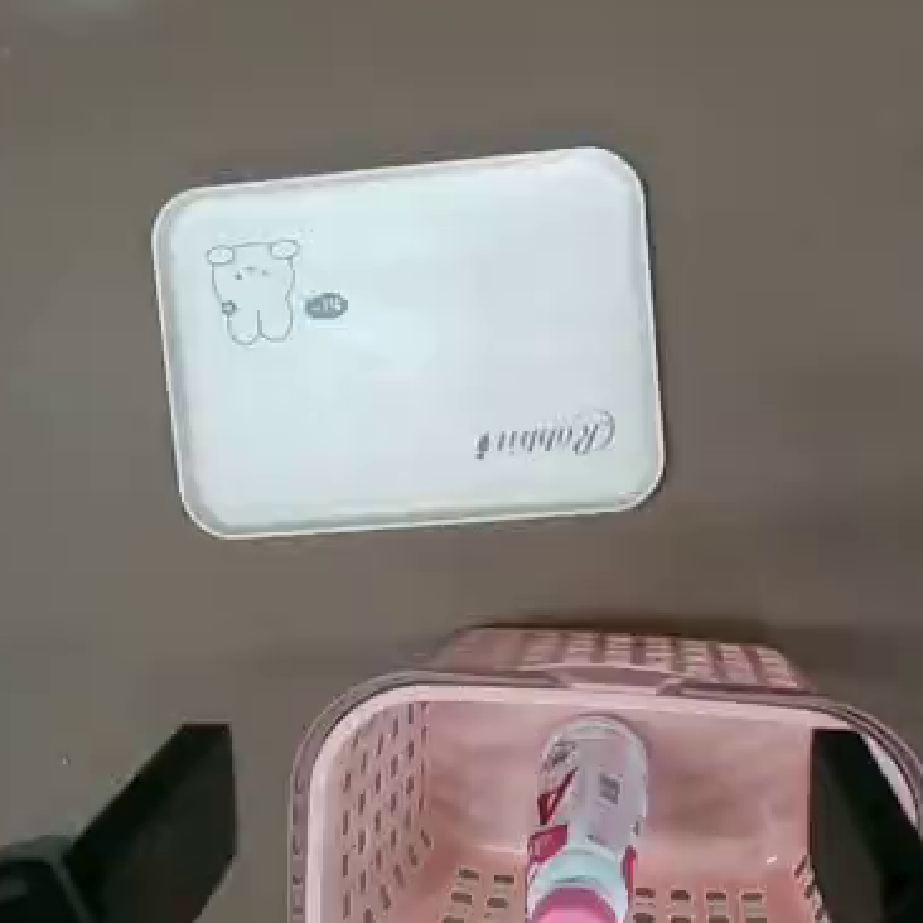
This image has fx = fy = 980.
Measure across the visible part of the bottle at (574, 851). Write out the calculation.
Physical size ~ 5.1 cm
Endpoints: (528, 845), (633, 860)
Apparent size = sqrt((633 - 528)**2 + (860 - 845)**2) = 106 px
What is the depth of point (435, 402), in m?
0.615
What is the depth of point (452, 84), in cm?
60.1
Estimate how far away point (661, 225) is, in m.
0.598
